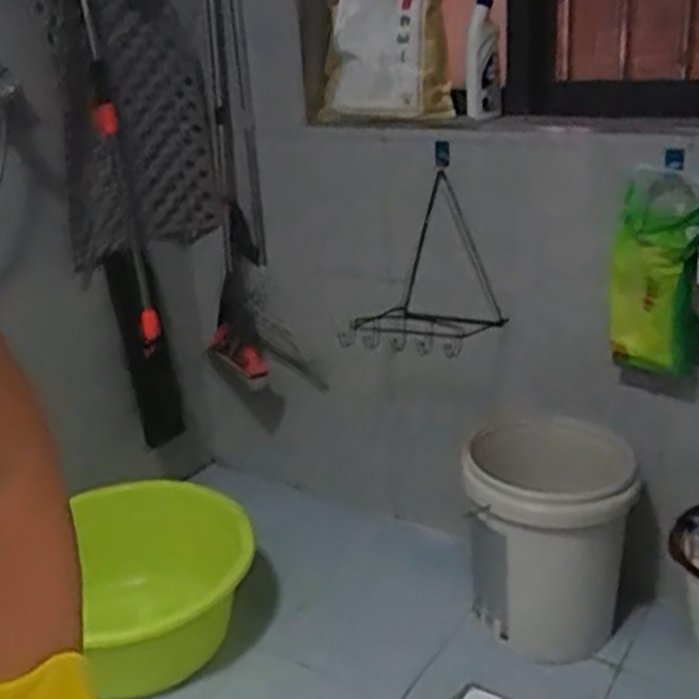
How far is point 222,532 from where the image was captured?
178.4 centimetres

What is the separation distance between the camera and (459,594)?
190.2 centimetres

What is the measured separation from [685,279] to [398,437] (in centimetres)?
68.3

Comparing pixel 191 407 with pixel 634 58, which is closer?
pixel 634 58

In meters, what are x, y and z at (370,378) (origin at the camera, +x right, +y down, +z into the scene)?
(0.045, 0.064, 1.872)

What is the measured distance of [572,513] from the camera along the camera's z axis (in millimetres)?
1476

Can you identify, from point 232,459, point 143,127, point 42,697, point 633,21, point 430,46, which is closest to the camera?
point 42,697

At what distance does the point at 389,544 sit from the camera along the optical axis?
2.02m

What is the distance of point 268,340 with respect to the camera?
210.2cm

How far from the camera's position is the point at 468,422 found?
1690 mm

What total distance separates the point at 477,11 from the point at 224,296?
0.94 meters

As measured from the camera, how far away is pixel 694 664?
158.0 cm

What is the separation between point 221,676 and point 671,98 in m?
1.40

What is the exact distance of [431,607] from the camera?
1.91 metres

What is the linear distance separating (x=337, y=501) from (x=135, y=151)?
993 mm

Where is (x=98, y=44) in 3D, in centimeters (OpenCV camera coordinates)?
(-52.2, -63.5, 177.0)

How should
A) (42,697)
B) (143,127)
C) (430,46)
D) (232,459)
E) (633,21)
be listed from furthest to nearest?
(232,459) > (143,127) > (633,21) > (430,46) > (42,697)

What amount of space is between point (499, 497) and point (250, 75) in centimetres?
103.2

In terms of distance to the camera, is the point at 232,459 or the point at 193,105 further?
the point at 232,459

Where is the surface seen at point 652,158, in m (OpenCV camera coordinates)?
(0.519, -0.327, 1.482)

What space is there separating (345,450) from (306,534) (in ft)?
0.82

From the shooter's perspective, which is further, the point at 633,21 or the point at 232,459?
the point at 232,459

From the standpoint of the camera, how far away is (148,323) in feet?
6.42
